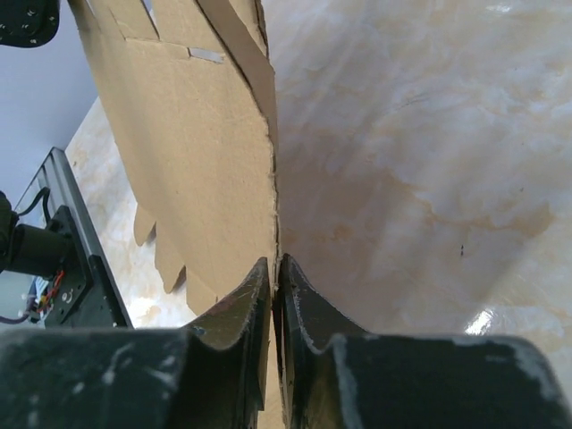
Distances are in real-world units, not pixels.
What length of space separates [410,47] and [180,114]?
0.180 meters

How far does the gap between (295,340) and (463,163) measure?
18.4 cm

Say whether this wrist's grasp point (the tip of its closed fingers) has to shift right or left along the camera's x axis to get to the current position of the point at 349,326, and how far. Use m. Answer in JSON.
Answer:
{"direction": "right", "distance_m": 0.018}

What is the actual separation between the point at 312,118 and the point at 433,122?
0.103m

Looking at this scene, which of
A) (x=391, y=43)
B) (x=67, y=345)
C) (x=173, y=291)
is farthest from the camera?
(x=173, y=291)

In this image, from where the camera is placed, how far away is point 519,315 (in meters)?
0.171

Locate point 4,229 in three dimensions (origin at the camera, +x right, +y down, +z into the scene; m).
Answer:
(-0.331, 0.014, 0.408)

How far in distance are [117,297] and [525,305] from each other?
1.273 ft

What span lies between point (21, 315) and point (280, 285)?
56.6 cm

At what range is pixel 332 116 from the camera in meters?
0.285

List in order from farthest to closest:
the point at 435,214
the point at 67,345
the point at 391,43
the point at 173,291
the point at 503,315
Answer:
the point at 173,291, the point at 391,43, the point at 435,214, the point at 503,315, the point at 67,345

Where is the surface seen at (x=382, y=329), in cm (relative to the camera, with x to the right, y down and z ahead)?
(5.8, 6.7, 20.9)

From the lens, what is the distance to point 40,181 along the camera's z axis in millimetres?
666

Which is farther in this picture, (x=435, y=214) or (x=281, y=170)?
(x=281, y=170)

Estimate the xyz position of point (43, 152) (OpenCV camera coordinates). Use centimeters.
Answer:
(-47.6, -12.8, 68.0)

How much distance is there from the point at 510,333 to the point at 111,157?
52.7 centimetres

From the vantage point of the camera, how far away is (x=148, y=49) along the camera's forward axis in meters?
0.187

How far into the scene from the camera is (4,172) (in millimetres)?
661

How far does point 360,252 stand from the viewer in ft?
0.764

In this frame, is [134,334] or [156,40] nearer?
[134,334]

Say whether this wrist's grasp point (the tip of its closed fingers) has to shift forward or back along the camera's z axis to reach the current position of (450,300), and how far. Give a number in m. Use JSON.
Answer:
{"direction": "forward", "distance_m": 0.043}

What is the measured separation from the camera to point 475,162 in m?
0.206

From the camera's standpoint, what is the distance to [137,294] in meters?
0.368

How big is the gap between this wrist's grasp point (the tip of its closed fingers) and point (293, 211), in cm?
13.1

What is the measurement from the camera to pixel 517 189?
0.620 ft

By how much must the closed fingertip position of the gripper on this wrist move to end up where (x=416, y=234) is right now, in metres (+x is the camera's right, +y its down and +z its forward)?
(0.084, -0.010, 0.065)

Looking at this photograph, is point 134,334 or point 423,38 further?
point 423,38
